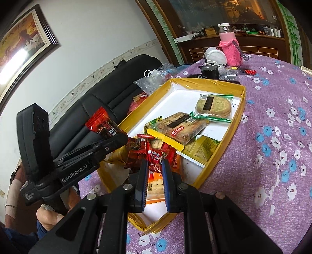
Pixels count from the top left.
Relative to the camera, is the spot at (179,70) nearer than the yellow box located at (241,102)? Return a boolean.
false
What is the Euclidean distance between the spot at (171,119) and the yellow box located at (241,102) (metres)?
approximately 0.141 metres
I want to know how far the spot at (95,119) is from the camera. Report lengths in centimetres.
approximately 15.6 centimetres
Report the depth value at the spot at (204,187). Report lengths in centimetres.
approximately 15.1 centimetres
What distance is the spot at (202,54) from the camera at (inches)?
approximately 40.2 inches
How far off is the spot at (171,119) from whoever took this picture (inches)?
approximately 9.0 inches
